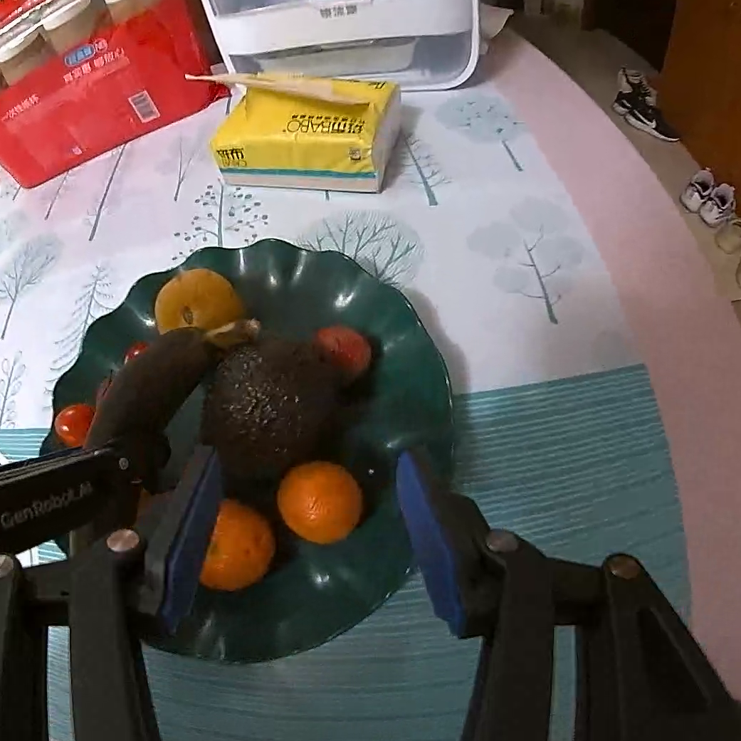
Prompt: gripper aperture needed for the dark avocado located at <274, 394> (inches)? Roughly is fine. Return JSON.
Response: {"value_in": 2}

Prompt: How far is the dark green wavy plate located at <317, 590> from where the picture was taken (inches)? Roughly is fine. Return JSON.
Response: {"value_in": 7}

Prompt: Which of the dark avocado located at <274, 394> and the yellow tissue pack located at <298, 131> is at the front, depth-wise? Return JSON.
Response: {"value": "dark avocado"}

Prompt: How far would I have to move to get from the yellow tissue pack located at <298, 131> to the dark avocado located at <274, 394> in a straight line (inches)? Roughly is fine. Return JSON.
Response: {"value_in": 8}

